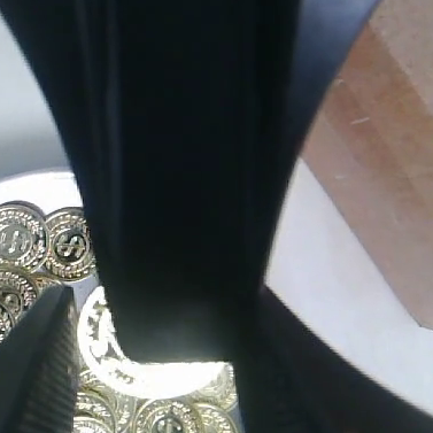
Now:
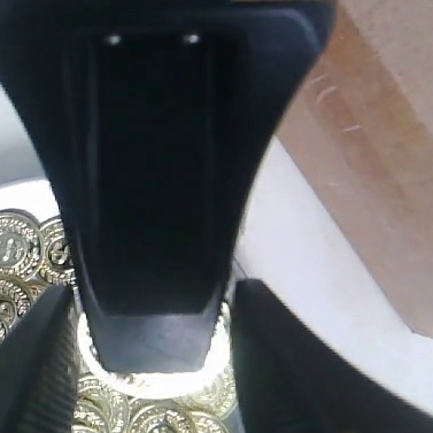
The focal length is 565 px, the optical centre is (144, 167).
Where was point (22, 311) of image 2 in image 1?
[28, 303]
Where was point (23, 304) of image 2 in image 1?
[29, 296]
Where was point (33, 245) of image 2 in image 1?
[39, 237]
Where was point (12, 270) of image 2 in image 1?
[17, 262]
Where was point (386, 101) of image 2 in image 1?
[395, 93]
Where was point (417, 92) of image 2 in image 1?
[426, 84]
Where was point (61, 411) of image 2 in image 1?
on the gripper
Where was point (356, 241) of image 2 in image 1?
[363, 234]
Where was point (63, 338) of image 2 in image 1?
on the gripper
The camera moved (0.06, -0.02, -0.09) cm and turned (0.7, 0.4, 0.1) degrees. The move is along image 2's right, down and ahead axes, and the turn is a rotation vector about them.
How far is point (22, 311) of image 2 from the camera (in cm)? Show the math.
In image 1: (28, 303)
Lens distortion: small
With the camera's turn undone = (28, 303) rotated by (-0.7, -0.4, -0.1) degrees = (24, 311)
Shift in x = 24 - 22 = 2 px, too small to triangulate
Depth ~ 26.8 cm
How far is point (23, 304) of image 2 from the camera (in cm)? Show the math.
In image 1: (29, 296)
Lens distortion: small
With the camera's turn undone = (29, 296) rotated by (-0.7, -0.4, -0.1) degrees = (25, 304)
Shift in x = 25 - 23 = 2 px, too small to triangulate
Depth ~ 26.9 cm
